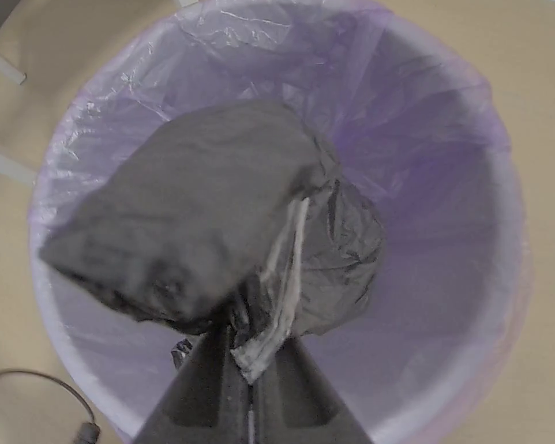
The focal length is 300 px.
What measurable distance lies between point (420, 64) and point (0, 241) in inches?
25.49

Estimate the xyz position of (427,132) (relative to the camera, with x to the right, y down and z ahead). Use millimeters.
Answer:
(72, -39, 131)

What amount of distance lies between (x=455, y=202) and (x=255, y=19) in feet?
0.464

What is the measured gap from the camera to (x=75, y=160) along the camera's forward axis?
0.475 ft

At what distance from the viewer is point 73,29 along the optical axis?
49.5 cm

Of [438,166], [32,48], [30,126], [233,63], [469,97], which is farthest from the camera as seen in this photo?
[32,48]

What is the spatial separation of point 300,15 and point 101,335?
0.198 meters

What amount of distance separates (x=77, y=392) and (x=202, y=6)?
0.487 meters

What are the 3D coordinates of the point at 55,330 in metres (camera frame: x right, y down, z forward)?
(-0.101, 0.056, 0.118)

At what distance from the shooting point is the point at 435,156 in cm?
13.2

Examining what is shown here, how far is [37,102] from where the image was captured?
0.466 meters

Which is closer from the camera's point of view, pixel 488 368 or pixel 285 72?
pixel 285 72

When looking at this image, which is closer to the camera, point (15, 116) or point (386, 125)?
point (386, 125)

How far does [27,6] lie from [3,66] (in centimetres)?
39.5

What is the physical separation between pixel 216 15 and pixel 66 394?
50.9 cm

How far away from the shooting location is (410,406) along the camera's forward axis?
94 mm

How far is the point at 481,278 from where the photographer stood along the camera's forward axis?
0.103 meters

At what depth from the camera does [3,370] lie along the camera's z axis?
369 millimetres

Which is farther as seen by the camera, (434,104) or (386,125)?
(386,125)

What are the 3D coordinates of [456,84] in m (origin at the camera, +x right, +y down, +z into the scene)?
(0.080, -0.056, 0.112)

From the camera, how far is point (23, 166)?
32.2cm

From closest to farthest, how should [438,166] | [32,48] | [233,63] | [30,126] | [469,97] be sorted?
1. [469,97]
2. [438,166]
3. [233,63]
4. [30,126]
5. [32,48]

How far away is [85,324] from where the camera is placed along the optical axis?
0.427ft
